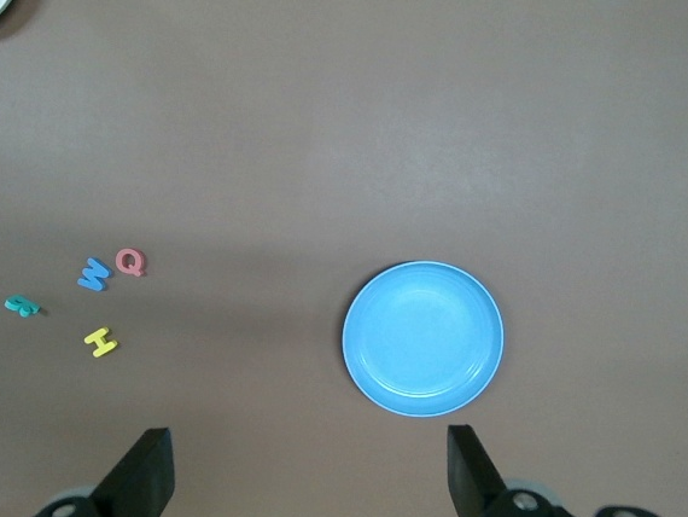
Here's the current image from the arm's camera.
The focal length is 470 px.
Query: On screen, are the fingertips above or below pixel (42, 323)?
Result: below
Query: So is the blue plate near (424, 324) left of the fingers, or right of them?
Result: right
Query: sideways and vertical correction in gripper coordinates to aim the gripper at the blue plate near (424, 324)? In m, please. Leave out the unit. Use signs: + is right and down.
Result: 0.119, 0.067
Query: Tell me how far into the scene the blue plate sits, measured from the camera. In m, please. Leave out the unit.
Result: 0.589
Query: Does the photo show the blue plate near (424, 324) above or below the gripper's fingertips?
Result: above
